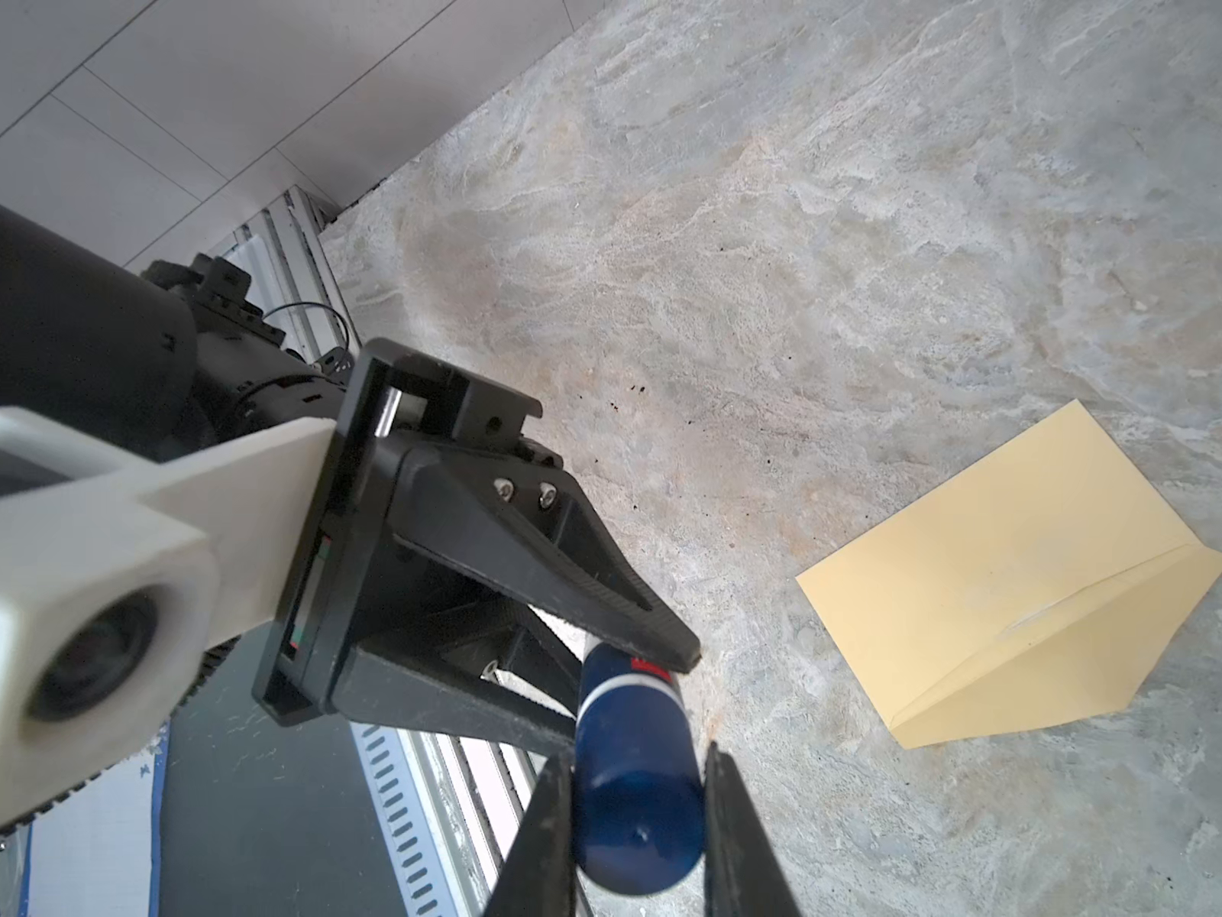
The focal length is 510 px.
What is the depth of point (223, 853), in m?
0.44
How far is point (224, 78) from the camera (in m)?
0.48
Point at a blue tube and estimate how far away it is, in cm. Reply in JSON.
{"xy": [638, 781], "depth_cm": 8.8}
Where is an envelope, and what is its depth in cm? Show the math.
Position in the image: (1005, 606)
Endpoints: (870, 699), (1170, 508)
Apparent span = √((1170 − 870)² + (699 − 508)²) = 356 px
Actual span ≈ 22.1 cm
Depth = focal length × actual span ÷ apparent span = 510 × 22.1 ÷ 356 = 31.7 cm
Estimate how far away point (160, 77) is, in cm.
45.8
